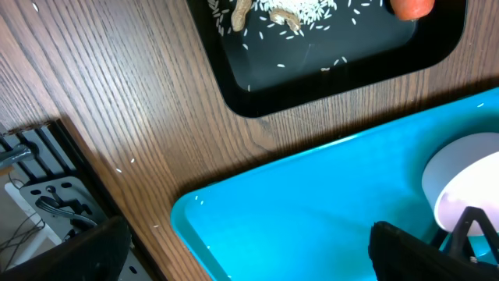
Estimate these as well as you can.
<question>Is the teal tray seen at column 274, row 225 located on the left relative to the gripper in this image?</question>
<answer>no</answer>
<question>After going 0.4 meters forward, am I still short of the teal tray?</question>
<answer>no</answer>
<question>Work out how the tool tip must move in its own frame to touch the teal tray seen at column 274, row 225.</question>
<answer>right by 0.032 meters, down by 0.172 meters and forward by 0.178 meters</answer>
